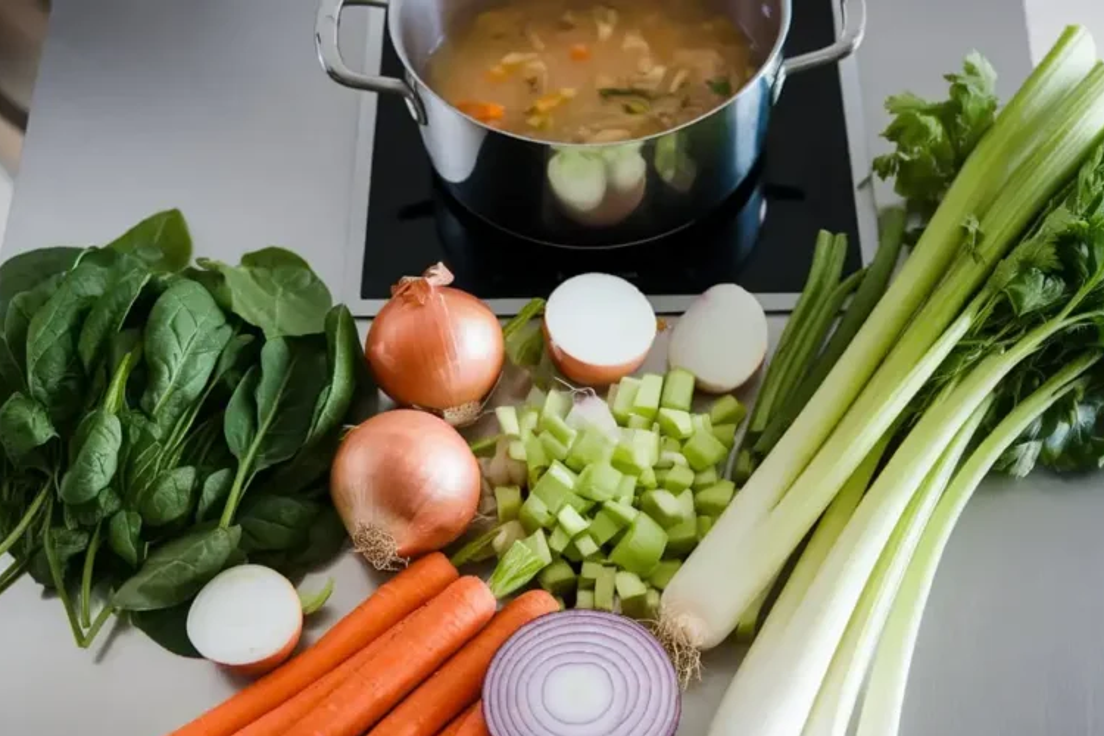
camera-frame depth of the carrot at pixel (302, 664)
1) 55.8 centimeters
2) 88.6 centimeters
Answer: 2) 88.6 centimeters
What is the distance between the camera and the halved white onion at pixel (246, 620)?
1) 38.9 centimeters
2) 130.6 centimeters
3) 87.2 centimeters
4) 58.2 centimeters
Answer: 3) 87.2 centimeters
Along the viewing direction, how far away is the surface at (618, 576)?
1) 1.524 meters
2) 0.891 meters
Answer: 2) 0.891 meters
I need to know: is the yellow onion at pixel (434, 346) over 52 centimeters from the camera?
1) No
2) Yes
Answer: 2) Yes
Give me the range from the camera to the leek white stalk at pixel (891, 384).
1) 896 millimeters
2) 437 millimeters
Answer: 1) 896 millimeters
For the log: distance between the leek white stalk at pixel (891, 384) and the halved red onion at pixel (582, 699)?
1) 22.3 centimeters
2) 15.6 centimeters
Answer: 1) 22.3 centimeters
